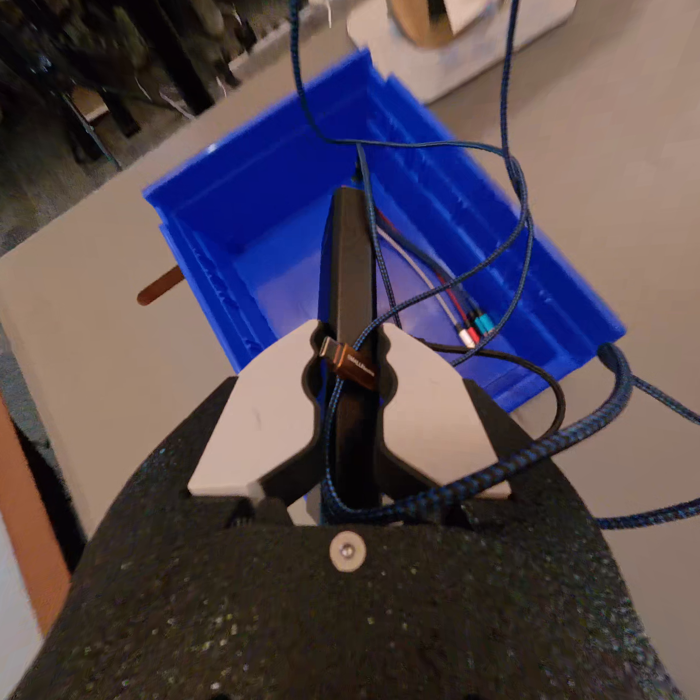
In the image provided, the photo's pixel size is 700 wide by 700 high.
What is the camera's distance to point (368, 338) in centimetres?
13.0

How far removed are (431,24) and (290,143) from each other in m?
0.135

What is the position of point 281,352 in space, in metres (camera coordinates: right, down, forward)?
(-0.024, 0.001, 0.104)

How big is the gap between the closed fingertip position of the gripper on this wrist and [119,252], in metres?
0.354

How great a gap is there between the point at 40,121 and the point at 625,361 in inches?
89.76

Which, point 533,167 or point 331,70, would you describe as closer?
point 331,70

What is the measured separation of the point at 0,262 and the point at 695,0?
2.782ft

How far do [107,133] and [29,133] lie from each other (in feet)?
1.342

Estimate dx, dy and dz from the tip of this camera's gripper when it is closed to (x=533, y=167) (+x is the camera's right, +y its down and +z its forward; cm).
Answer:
(19.2, -17.9, 16.2)

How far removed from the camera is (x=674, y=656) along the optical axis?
0.219m

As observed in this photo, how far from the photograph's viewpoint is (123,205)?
0.358 metres

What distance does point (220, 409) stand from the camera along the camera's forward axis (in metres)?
0.081

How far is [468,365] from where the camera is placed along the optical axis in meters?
0.274

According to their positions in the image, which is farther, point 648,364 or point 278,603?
point 648,364

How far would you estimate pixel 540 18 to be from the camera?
330mm

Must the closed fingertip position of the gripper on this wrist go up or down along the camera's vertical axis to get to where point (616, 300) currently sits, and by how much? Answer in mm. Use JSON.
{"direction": "up", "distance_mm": 35}

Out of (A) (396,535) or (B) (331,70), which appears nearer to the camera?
(A) (396,535)

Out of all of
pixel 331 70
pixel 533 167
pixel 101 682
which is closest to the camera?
pixel 101 682

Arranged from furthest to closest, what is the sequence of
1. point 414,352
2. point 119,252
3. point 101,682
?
point 119,252
point 414,352
point 101,682

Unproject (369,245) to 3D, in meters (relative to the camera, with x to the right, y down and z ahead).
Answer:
(0.010, -0.054, 0.151)

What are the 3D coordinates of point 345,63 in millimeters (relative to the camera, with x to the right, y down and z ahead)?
(-4, -224, 229)

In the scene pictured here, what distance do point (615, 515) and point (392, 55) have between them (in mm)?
522

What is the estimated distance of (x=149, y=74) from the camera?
1.364 m

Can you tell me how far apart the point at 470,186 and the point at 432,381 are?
18.7 centimetres

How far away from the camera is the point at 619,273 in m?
0.276

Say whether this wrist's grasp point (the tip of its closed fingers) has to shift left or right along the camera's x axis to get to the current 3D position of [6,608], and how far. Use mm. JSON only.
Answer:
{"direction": "left", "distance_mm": 277}

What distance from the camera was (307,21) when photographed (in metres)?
1.277
